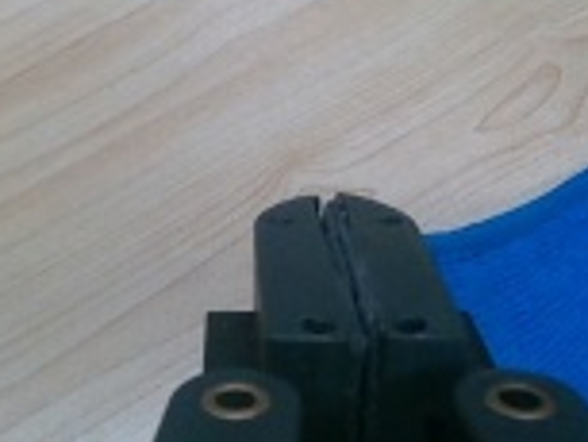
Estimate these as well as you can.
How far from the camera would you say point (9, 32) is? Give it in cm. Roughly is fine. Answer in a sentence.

The scene depth at point (9, 32) is 24 centimetres.

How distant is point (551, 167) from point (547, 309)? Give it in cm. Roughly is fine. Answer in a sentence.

The straight-line distance between point (547, 309) and point (551, 167) is 4 centimetres.

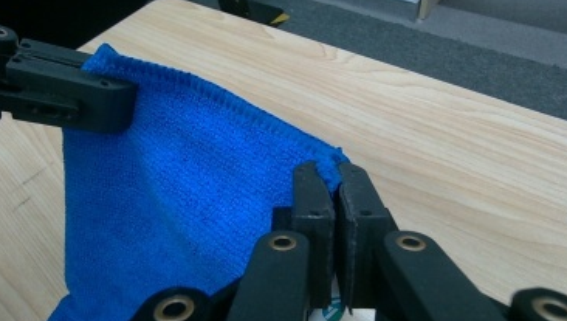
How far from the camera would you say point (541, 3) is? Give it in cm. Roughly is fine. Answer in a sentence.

The scene depth at point (541, 3) is 128 centimetres.

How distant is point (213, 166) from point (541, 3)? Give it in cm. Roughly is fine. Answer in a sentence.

The straight-line distance between point (541, 3) and point (213, 166) is 166 centimetres.

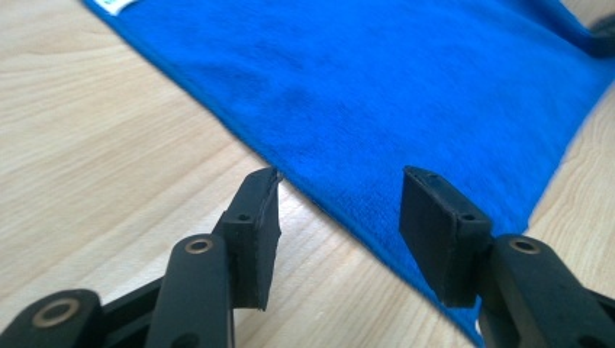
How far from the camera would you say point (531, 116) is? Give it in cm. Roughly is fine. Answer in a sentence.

The scene depth at point (531, 116) is 20 centimetres.

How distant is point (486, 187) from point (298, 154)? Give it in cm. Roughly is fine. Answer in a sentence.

The straight-line distance between point (298, 154) and point (486, 187) is 10 centimetres.

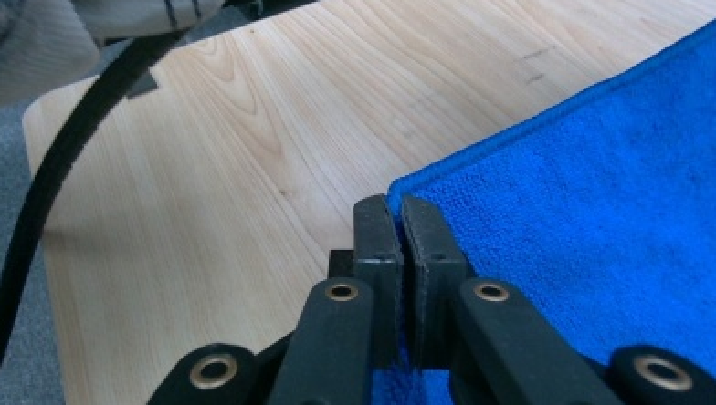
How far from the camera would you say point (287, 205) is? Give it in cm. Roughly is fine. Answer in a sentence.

The scene depth at point (287, 205) is 21 centimetres.

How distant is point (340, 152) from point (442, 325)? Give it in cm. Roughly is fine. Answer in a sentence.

The straight-line distance between point (442, 325) and point (340, 152) is 16 centimetres.

